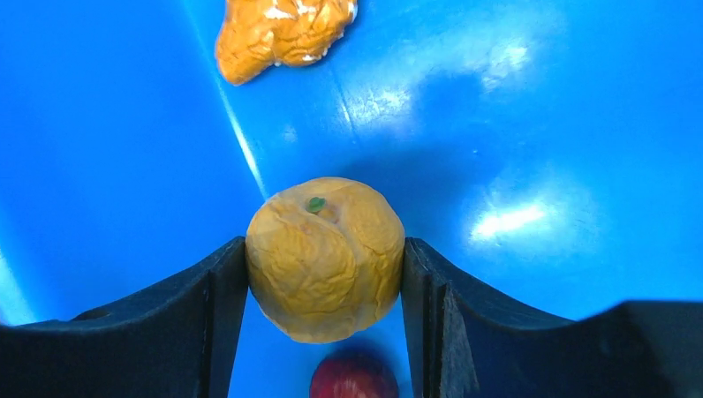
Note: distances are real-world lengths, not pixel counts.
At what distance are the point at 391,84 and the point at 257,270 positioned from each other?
0.380 ft

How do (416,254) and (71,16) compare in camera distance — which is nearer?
(416,254)

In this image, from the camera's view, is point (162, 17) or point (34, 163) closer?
point (34, 163)

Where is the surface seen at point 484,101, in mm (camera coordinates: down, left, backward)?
(-47, -64, -184)

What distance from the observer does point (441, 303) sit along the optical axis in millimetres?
97

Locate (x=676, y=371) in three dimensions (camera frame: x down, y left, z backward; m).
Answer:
(0.016, -0.030, -0.035)

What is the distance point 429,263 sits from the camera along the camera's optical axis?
114 mm

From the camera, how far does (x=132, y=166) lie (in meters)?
0.159

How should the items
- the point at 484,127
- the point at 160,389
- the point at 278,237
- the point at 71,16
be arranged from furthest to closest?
the point at 484,127 → the point at 71,16 → the point at 278,237 → the point at 160,389

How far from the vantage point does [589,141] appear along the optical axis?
0.179 meters

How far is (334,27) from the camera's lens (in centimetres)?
17.3

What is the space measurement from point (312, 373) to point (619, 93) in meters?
0.217

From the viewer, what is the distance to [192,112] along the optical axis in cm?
19.4

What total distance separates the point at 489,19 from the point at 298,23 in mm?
88

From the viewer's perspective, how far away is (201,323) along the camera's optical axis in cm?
9.8

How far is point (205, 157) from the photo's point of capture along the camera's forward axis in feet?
0.644

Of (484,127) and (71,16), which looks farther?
(484,127)

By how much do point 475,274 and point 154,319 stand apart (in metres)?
0.172

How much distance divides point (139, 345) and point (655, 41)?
216 mm

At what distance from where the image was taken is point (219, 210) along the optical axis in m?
0.199

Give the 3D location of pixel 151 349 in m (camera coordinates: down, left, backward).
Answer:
(0.029, 0.038, -0.072)

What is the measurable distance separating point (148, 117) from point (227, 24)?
6.1 centimetres

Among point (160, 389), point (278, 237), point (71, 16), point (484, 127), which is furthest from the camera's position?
point (484, 127)
